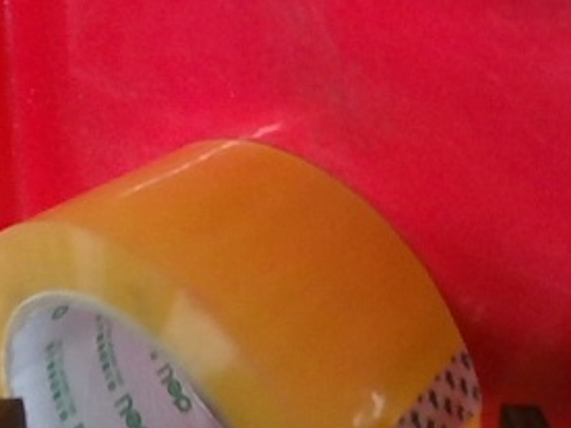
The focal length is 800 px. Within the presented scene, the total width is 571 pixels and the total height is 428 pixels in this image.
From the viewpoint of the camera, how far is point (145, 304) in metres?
0.142

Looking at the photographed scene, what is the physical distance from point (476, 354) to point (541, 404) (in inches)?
0.61

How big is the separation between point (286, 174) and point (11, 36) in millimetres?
101

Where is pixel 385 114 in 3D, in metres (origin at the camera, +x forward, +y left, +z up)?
(0.155, -0.020, 0.019)

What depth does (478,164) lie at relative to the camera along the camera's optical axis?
5.77 inches

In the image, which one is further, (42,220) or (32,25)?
(32,25)

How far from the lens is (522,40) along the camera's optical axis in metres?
0.131

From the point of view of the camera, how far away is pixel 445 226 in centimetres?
15.7

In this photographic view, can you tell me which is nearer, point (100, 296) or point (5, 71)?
point (100, 296)

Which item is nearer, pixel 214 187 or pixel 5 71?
pixel 214 187

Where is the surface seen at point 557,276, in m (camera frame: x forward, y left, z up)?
(0.146, -0.050, -0.011)

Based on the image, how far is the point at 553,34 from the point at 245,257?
0.219 ft

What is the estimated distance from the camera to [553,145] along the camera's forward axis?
13.6cm

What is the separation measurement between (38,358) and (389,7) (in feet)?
0.378

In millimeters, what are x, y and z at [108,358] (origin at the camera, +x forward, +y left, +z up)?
(212, 45, -37)

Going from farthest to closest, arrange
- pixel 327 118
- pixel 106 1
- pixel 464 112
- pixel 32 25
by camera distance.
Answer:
pixel 32 25, pixel 106 1, pixel 327 118, pixel 464 112

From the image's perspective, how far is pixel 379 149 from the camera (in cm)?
15.9

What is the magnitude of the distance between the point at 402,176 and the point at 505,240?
24 millimetres

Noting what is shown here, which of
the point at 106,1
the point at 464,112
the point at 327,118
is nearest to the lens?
the point at 464,112

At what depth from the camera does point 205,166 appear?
0.564 ft

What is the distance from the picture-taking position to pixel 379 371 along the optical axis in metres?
0.149

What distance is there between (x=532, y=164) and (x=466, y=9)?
3.0 centimetres

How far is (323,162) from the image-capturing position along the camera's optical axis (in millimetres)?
170
